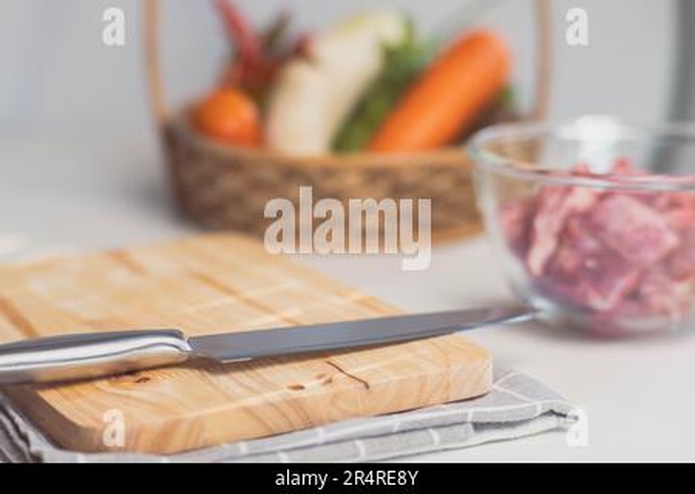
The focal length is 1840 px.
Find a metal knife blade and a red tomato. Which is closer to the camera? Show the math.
Metal knife blade: at (349, 332), depth ≈ 111.1 cm
Red tomato: at (229, 118), depth ≈ 152.9 cm
Depths: 111.1 < 152.9
Closer: metal knife blade
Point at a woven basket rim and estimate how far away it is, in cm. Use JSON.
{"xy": [318, 161], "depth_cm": 143.9}
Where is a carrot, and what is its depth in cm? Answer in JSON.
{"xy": [447, 96], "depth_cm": 157.5}
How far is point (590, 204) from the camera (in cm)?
119.2
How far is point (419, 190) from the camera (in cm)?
145.9
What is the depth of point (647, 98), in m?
1.773
